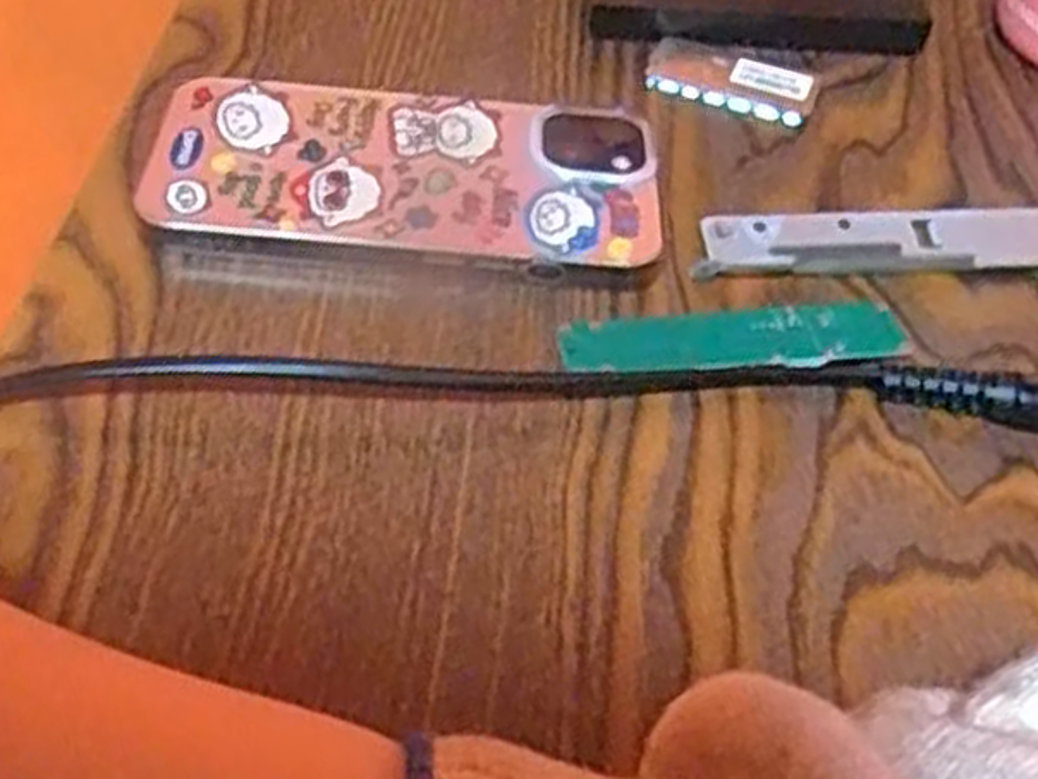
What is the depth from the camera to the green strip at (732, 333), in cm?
33.4
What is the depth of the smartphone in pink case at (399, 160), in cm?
37.1
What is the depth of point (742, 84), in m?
0.423
